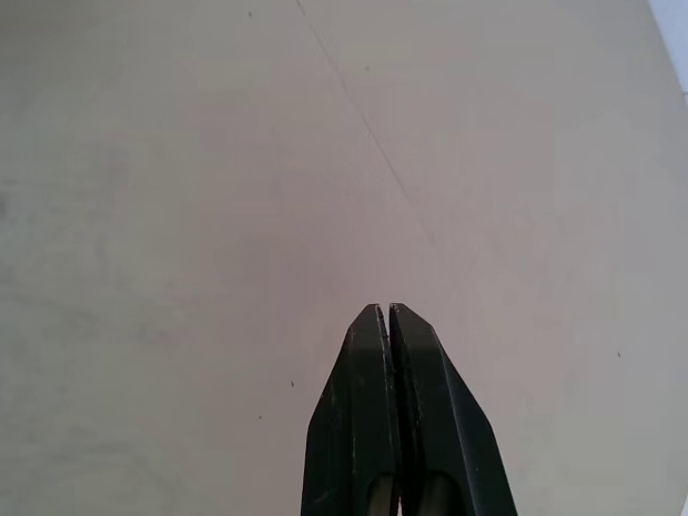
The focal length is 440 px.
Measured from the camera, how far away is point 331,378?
7.6cm

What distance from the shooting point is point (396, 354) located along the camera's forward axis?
0.08 metres

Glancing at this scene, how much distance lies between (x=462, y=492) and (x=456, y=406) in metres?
0.01

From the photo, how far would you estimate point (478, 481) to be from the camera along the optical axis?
61 mm

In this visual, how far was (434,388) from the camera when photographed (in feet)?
0.23

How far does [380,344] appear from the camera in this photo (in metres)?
0.08

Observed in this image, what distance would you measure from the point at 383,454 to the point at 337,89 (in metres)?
0.18

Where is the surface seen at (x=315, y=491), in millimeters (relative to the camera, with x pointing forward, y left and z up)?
(61, 4, -33)

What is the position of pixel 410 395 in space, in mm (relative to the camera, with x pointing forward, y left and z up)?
(71, -11, -22)

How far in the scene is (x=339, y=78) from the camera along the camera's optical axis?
20.3 centimetres

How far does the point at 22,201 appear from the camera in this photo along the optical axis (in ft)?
0.44

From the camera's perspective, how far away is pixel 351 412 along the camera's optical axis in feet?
0.22

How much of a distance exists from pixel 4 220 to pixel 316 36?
0.15 metres

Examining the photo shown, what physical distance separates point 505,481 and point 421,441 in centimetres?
1.3

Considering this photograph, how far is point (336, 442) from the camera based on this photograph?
0.07 metres

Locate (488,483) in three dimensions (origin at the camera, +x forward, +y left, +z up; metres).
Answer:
(0.061, -0.020, -0.032)
